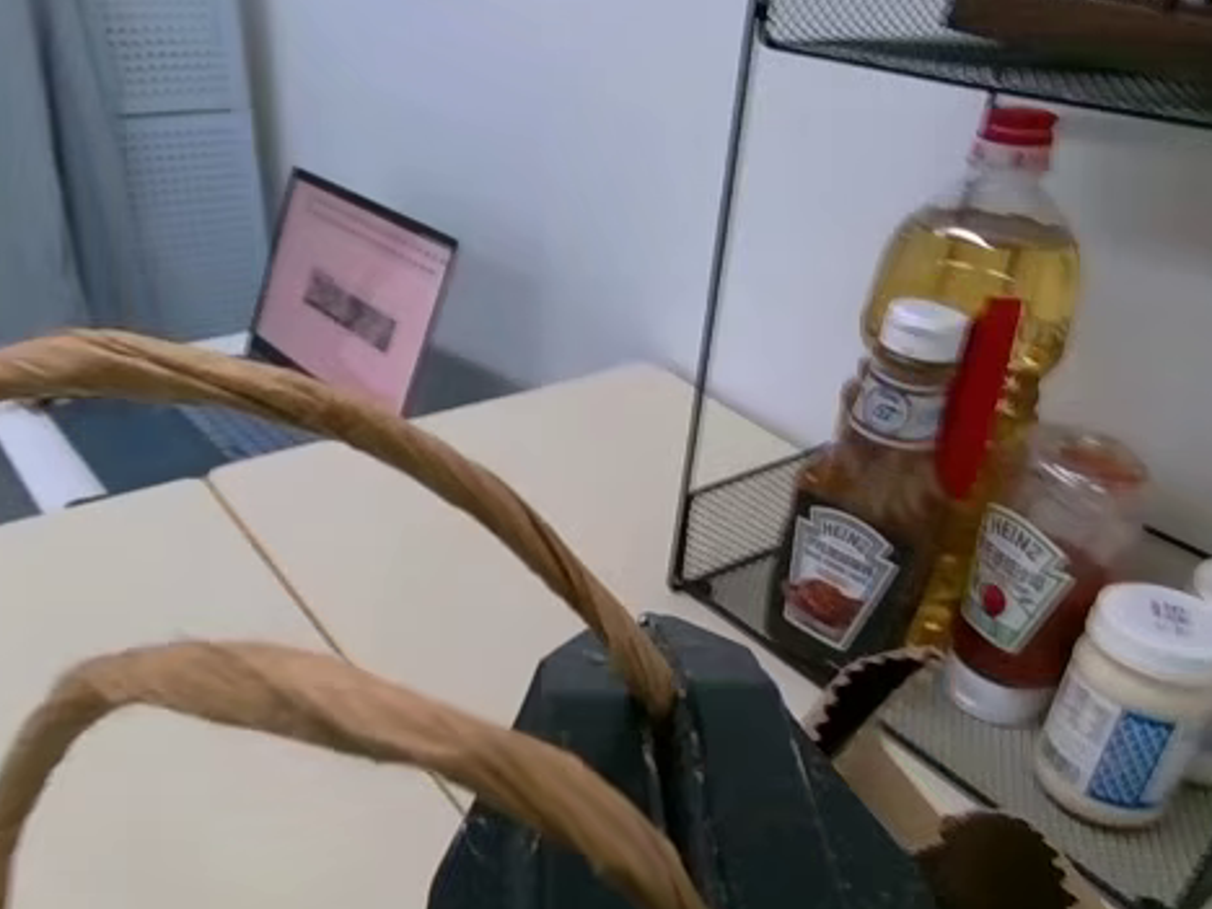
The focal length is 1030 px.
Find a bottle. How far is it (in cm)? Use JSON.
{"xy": [855, 558], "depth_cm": 48.0}
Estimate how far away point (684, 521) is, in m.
0.558
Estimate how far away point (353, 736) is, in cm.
6.2
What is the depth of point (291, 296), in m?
1.150
